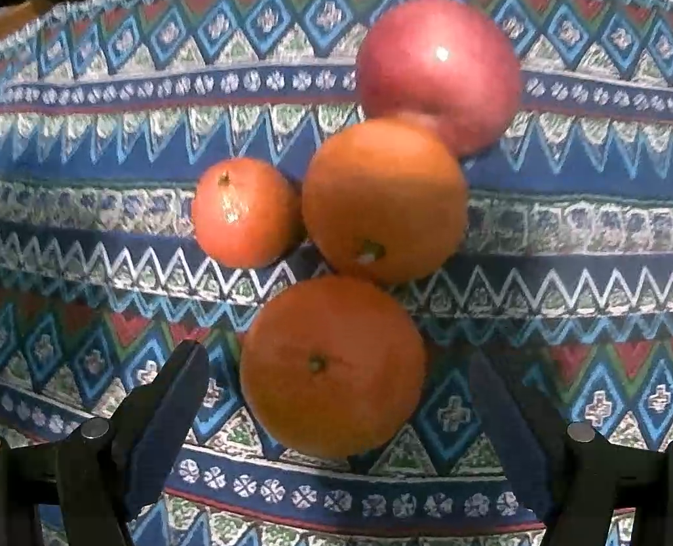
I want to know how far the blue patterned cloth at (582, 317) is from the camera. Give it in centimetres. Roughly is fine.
Roughly 16 centimetres from the viewpoint.
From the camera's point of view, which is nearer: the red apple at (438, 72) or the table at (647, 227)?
The red apple is closer to the camera.
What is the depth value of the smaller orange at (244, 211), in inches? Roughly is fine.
Roughly 6 inches from the viewpoint.
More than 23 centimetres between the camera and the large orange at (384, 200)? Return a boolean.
False
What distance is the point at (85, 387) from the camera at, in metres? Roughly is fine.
About 0.18 metres.
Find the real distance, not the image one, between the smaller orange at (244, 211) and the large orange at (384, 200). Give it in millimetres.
I get 55 millimetres.
